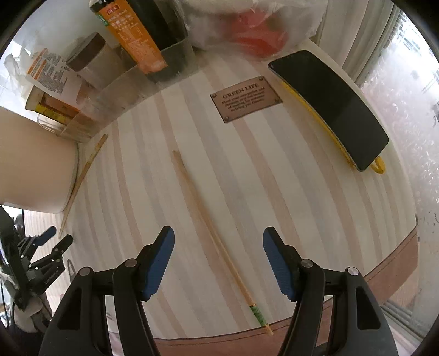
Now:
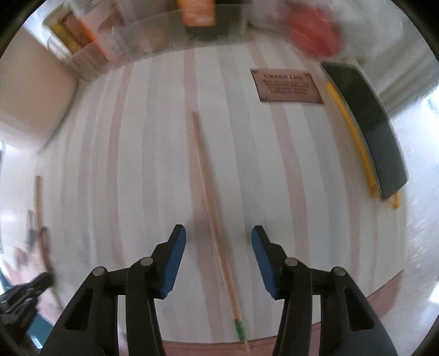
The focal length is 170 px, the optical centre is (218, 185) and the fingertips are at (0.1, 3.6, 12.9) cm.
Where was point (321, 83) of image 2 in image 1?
[276, 82]
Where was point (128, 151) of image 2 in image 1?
[137, 196]
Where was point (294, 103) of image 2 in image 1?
[254, 113]
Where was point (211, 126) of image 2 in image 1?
[191, 160]
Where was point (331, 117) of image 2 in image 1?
[293, 111]
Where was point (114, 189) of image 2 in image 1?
[135, 228]
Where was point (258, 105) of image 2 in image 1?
[224, 127]
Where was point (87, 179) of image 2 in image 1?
[112, 225]
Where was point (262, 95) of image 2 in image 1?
[224, 116]
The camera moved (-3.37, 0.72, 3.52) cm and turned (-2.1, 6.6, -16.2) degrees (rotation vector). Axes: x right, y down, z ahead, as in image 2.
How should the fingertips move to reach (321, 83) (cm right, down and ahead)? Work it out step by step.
Match in image 1: (276, 82)
Lens distortion: too large to triangulate
Estimated depth ≈ 14.6 cm
Right of the camera ≈ 12.3 cm
Down from the camera ≈ -12.1 cm
Offset = (right, down, depth) − fingertips = (12.3, -12.1, 14.6) − (0.1, 3.6, 12.9) = (12.2, -15.7, 1.7) cm
Is that point where the fingertips would close? no
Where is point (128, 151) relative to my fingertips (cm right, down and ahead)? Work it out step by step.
Match in image 1: (137, 196)
Lens distortion: too large to triangulate
Estimated depth ≈ 14.8 cm
Right of the camera ≈ -8.8 cm
Down from the camera ≈ -3.4 cm
Offset = (right, down, depth) − fingertips = (-8.8, -3.4, 14.8) − (0.1, 3.6, 12.9) = (-8.9, -7.0, 1.9) cm
Is that point where the fingertips would close? no
